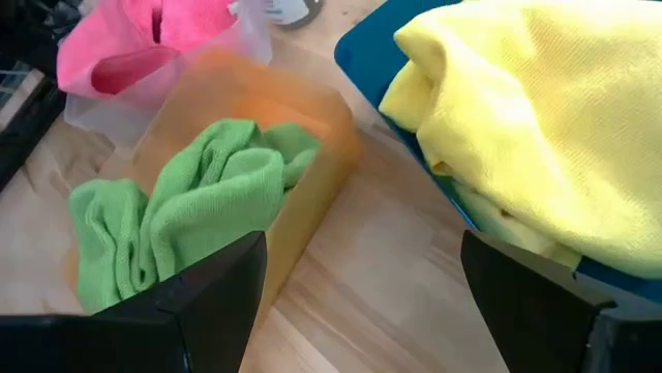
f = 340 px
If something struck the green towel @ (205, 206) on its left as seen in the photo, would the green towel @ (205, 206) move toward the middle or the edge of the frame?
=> The middle.
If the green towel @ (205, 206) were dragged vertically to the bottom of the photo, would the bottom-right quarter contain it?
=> No.
